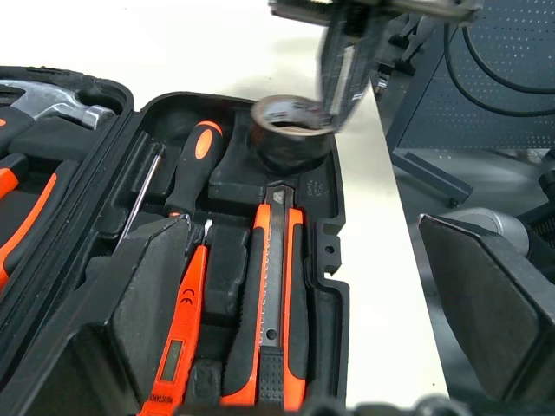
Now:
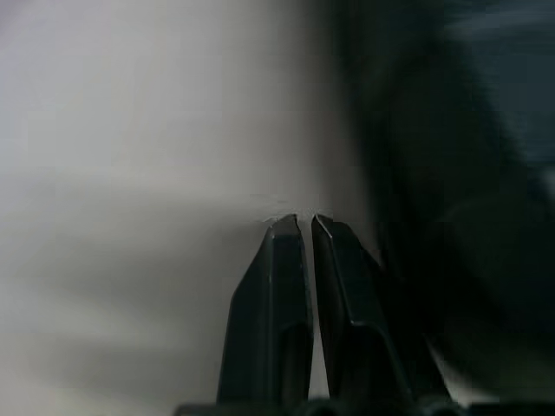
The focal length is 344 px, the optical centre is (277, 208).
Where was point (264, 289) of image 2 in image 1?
on the gripper
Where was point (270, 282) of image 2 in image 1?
on the gripper
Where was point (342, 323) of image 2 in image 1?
on the gripper
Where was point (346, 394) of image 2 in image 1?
on the gripper
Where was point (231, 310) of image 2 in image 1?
on the gripper
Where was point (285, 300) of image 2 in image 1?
on the gripper
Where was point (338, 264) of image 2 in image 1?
on the gripper
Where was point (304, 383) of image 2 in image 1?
on the gripper
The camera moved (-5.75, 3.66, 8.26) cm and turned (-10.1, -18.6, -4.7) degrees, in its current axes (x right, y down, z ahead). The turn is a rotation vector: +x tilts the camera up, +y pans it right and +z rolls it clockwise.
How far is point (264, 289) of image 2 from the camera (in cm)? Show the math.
Same point in image 1: it moves with the camera, so can't triangulate
Depth: about 6.5 cm
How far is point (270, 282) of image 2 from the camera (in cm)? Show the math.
Same point in image 1: it moves with the camera, so can't triangulate
Depth: about 6.6 cm
